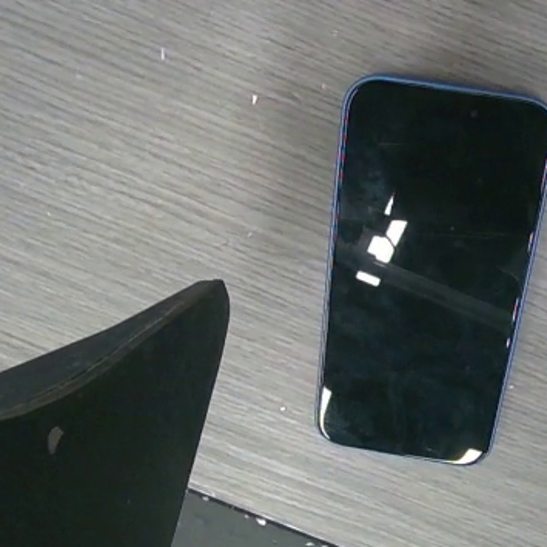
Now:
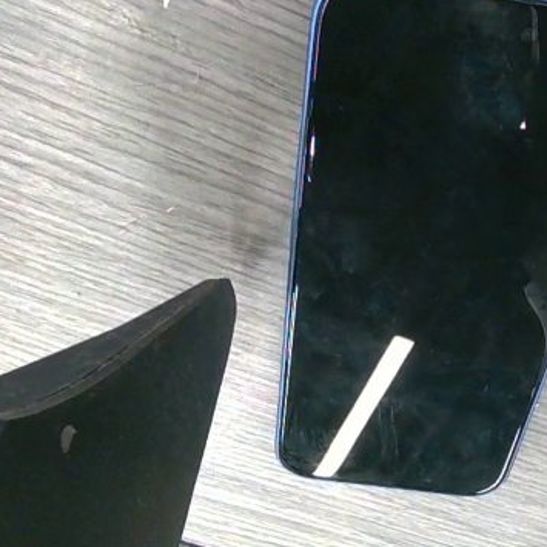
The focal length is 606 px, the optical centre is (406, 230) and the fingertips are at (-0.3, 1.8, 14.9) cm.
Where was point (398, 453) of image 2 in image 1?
[406, 424]
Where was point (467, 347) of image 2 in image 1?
[451, 332]
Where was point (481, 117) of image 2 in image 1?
[452, 169]
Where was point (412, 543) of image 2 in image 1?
[423, 514]
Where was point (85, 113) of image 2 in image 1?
[200, 171]
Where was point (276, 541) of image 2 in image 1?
[316, 511]
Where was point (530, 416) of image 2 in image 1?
[504, 395]
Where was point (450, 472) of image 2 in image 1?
[446, 442]
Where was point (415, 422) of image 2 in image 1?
[417, 397]
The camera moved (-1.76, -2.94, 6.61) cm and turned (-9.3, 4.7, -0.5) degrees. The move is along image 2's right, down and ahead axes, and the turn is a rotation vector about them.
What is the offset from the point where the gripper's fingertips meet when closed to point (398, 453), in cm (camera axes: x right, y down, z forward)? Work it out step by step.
Match in image 1: (406, 424)
Lens distortion: small
Corrected for the turn = (406, 424) rotated by (9.3, -4.7, 0.5) degrees = (356, 320)
Disparity in y = 320 - 453 = -133 px
Pixels from centre = 320 - 230 = 90 px
Depth = (focal length * move down - pixels from centre * move ahead) / disparity = (606 * (-2.94) - 90 * 6.61) / (-133) = (-1781.64 - 594.9) / (-133) = -2376.54 / (-133) = 17.9 cm
Right of the camera = (x - centre x) * depth / focal length = (398 - 406) * 17.9 / 606 = -0.2 cm
Down from the camera = (y - centre y) * depth / focal length = (453 - 230) * 17.9 / 606 = 6.6 cm
Offset = (right, down, depth) - fingertips = (-0.2, 6.6, 17.9) - (-0.3, 1.8, 14.9) = (0.1, 4.8, 3.0) cm
If I closed now, would that point be between the fingertips? no
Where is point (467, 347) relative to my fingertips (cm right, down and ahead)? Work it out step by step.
Match in image 1: (451, 332)
Lens distortion: small
Corrected for the turn = (451, 332) rotated by (9.3, -4.7, 0.5) degrees = (400, 233)
Disparity in y = 233 - 347 = -114 px
Pixels from centre = 233 - 230 = 3 px
Depth = (focal length * move down - pixels from centre * move ahead) / disparity = (606 * (-2.94) - 3 * 6.61) / (-114) = (-1781.64 - 19.83) / (-114) = -1801.47 / (-114) = 15.8 cm
Right of the camera = (x - centre x) * depth / focal length = (467 - 406) * 15.8 / 606 = 1.6 cm
Down from the camera = (y - centre y) * depth / focal length = (347 - 230) * 15.8 / 606 = 3.1 cm
Offset = (right, down, depth) - fingertips = (1.6, 3.1, 15.8) - (-0.3, 1.8, 14.9) = (1.9, 1.3, 0.9) cm
If I closed now, would that point be between the fingertips? maybe
